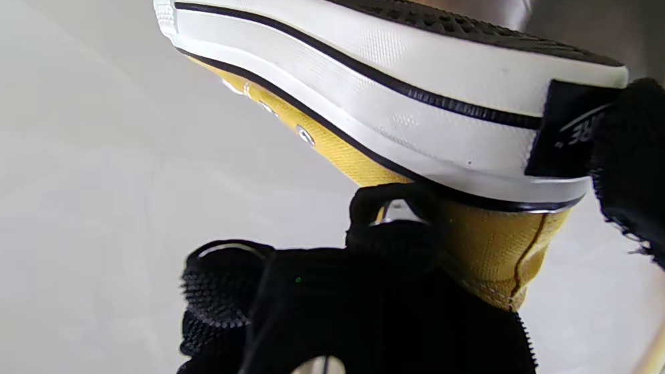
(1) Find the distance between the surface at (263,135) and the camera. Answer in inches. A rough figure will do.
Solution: 13 inches
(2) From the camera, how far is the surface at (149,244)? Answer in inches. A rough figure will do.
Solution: 13 inches
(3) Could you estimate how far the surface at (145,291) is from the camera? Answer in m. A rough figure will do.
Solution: 0.35 metres
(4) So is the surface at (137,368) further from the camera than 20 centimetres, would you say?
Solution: yep
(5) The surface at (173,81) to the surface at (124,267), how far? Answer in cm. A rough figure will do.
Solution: 17 centimetres
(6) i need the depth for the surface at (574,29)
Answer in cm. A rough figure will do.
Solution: 40 centimetres
